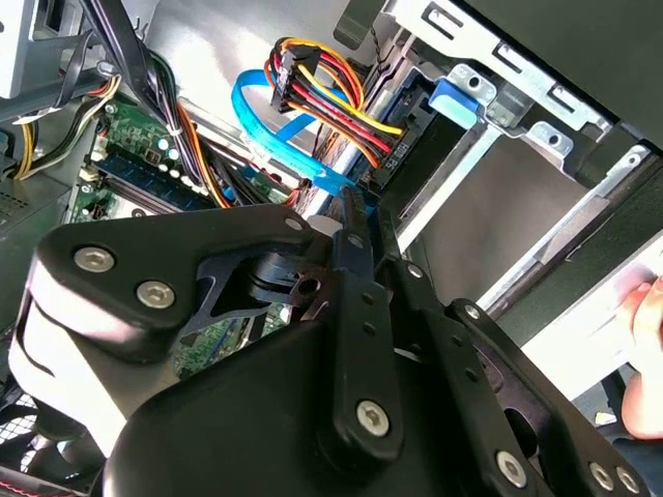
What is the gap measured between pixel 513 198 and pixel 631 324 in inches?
9.30

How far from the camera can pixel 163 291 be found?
0.244 feet

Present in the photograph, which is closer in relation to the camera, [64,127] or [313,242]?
[313,242]

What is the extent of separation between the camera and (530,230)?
0.195 meters

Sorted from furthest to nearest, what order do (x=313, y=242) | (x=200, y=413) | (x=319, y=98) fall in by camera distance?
(x=319, y=98) → (x=313, y=242) → (x=200, y=413)

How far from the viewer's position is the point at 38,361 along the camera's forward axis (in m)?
0.078

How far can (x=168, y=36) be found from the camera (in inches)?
11.02

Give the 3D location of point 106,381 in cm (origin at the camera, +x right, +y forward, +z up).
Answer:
(-3.6, 6.6, -2.2)

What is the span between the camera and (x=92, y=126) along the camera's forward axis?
0.991ft

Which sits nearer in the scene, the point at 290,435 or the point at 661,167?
the point at 290,435

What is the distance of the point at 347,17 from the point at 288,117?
187mm

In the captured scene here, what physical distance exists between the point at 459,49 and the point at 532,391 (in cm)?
9.7

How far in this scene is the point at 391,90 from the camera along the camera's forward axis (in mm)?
153

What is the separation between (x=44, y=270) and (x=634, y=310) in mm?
430

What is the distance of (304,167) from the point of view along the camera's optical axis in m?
0.165

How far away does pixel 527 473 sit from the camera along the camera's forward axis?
2.67 inches

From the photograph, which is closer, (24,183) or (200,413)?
(200,413)

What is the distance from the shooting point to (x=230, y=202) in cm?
28.2

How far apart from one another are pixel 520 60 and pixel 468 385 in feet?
0.316

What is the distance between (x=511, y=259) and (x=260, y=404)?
0.168 m

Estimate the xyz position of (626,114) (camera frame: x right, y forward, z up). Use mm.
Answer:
(90, 123, 40)

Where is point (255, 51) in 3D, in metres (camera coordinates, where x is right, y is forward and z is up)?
(-0.052, 0.281, 0.134)

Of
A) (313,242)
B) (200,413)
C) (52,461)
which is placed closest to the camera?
(200,413)
